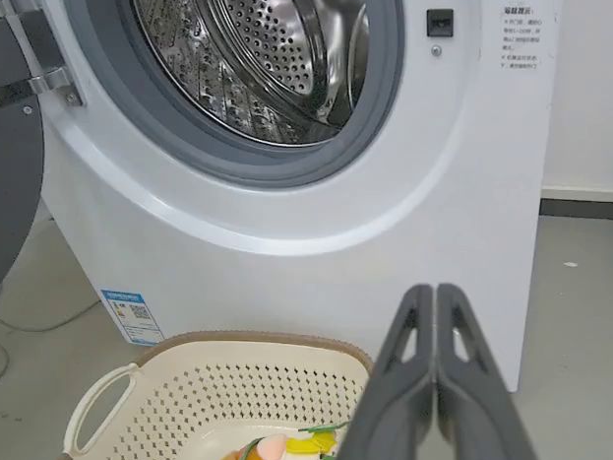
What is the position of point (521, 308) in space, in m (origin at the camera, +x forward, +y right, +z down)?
(0.508, 0.239, 0.088)

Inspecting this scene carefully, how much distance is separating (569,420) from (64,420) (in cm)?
71.5

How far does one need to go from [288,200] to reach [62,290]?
0.692m

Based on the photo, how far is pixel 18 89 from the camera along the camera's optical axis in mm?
557

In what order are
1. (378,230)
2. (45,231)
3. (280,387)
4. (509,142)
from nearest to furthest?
(509,142), (378,230), (280,387), (45,231)

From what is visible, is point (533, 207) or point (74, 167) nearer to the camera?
point (533, 207)

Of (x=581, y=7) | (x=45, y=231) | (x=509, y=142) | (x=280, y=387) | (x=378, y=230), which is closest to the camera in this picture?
(x=509, y=142)

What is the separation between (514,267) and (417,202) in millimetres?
125

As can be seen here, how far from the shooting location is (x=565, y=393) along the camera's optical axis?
59.9 centimetres

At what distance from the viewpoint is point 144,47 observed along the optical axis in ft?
2.015

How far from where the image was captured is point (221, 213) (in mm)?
617

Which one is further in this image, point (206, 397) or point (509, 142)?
point (206, 397)

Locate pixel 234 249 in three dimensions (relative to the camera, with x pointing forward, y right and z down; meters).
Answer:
(0.619, -0.083, 0.025)

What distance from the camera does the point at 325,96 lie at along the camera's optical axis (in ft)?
2.941

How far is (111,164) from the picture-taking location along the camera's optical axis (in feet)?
2.099

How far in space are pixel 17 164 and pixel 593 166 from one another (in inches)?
35.26

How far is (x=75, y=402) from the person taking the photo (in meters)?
0.797

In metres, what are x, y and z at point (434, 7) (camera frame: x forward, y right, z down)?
(0.402, 0.105, -0.184)

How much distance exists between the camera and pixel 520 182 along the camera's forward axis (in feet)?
1.411

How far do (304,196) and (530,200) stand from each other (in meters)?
0.246

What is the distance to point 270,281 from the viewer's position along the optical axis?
628 mm

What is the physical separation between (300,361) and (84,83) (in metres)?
0.385

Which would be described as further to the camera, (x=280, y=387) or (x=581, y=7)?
(x=581, y=7)
